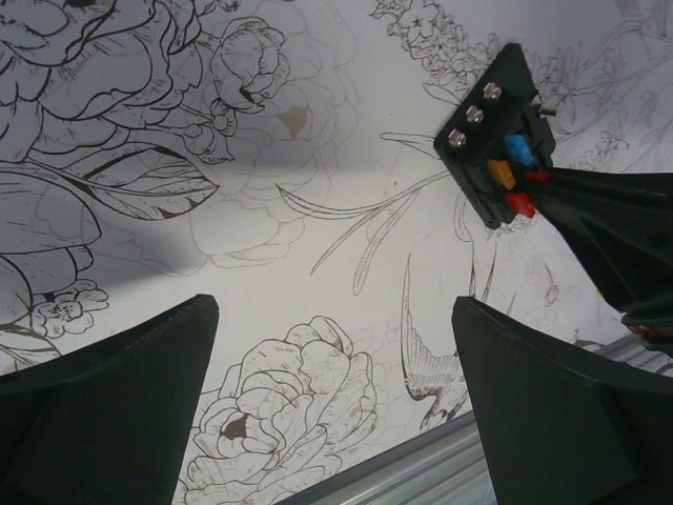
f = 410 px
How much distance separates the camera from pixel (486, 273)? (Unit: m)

0.284

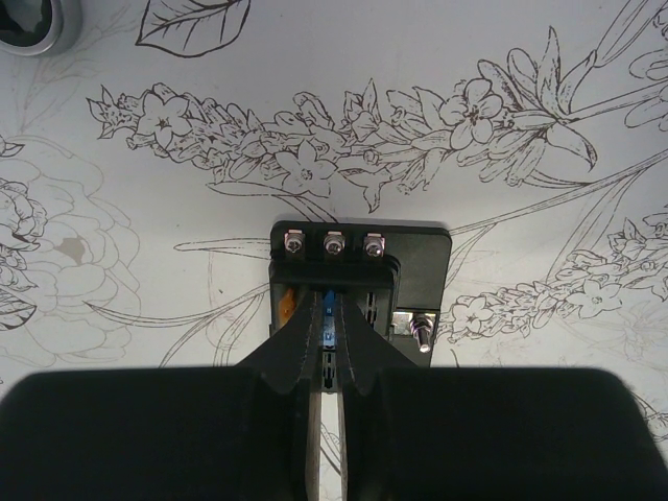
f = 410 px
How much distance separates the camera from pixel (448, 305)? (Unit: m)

0.176

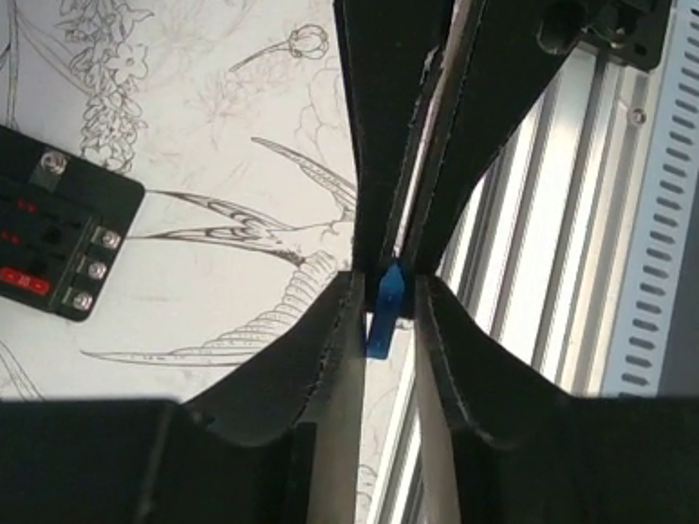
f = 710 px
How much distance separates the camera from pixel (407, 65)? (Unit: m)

0.118

